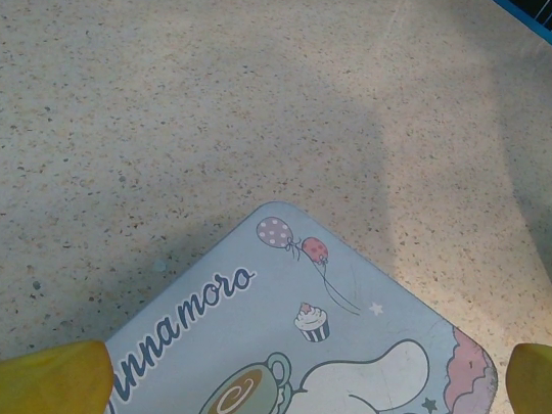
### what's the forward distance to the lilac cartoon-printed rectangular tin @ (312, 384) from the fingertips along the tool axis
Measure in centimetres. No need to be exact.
3 centimetres.

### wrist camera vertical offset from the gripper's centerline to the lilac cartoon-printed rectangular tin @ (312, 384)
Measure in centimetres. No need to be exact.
Down by 5 centimetres.

